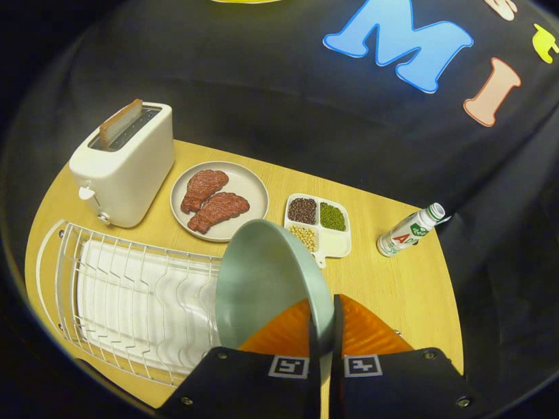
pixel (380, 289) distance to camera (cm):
43
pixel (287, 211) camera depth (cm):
49
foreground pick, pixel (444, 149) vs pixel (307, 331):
pixel (307, 331)
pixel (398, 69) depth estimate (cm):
38
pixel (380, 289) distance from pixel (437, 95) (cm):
60
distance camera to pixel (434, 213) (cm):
37
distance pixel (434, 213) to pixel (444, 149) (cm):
38
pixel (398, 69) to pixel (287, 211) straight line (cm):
48
